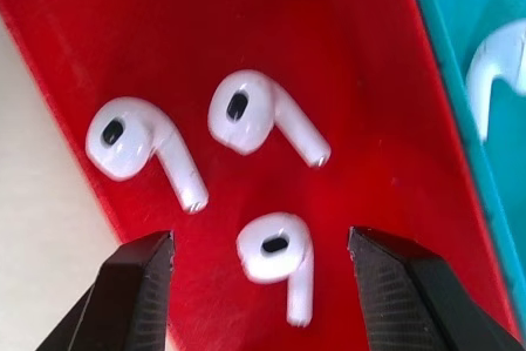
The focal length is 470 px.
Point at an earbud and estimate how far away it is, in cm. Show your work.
Location: (129, 129)
Opposite edges: (92, 123), (197, 170)
Apparent span = sqrt((197 - 92)^2 + (170 - 123)^2) = 115 px
Real span: about 2.9 cm
Depth = focal length * real span / apparent span = 470 * 2.9 / 115 = 11.9 cm
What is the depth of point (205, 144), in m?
0.127
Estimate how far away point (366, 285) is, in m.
0.094
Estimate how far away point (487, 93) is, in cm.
13.0
